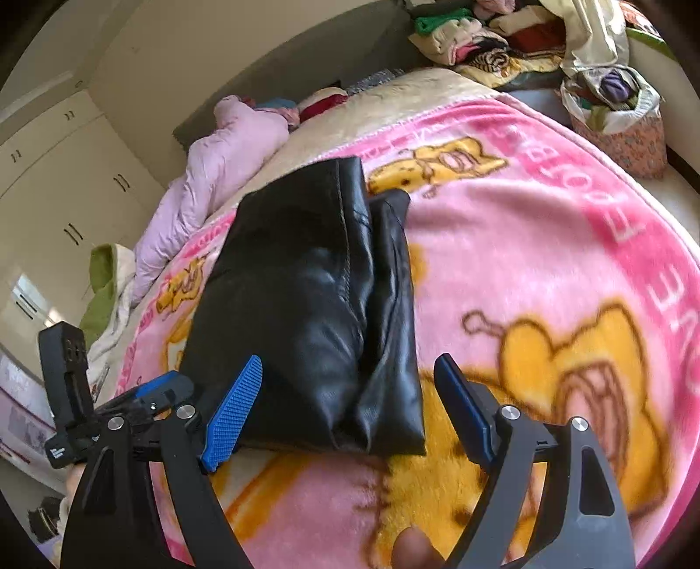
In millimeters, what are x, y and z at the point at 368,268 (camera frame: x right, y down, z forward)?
(13, -12, 173)

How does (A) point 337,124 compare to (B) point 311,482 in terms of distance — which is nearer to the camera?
(B) point 311,482

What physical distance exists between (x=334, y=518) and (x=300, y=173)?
27.8 cm

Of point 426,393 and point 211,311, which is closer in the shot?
point 426,393

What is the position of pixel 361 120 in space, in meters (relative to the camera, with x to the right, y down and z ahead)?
(0.045, -0.575, 0.795)

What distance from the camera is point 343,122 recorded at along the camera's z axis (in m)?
0.89

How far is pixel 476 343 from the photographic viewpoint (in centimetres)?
16.8

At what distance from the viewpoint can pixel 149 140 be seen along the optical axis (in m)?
1.83

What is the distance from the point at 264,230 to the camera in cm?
23.1

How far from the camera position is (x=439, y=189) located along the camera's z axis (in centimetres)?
28.0

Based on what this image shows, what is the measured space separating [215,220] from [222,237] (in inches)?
8.24

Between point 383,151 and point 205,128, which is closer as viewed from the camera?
point 383,151

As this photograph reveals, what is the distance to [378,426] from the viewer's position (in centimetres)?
13.3

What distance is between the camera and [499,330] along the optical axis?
164 mm

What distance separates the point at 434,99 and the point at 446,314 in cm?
74.0

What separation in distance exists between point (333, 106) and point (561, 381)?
160.8cm

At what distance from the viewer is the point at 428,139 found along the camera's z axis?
422 millimetres
